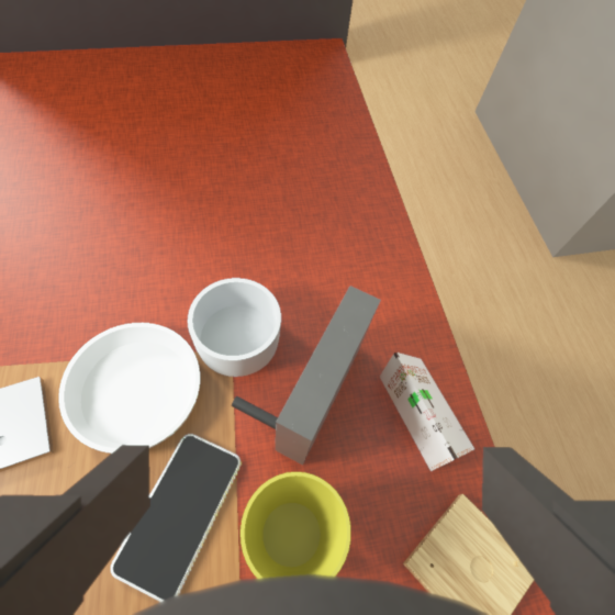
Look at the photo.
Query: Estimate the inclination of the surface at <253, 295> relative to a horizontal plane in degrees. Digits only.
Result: 89
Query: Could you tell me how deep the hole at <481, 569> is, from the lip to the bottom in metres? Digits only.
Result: 0.003
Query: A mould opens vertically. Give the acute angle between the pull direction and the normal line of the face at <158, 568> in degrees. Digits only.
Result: 0
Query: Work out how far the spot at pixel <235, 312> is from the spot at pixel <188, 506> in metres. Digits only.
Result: 0.225
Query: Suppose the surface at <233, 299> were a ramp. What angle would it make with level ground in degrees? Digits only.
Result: 87
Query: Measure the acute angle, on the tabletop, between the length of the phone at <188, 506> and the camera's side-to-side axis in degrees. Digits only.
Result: 67
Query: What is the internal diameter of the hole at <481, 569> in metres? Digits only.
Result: 0.023
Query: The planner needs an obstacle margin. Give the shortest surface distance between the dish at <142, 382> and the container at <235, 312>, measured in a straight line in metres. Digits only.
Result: 0.005
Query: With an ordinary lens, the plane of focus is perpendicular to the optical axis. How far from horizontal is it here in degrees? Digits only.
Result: 29
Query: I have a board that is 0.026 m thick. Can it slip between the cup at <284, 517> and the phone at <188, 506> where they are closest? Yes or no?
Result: Yes
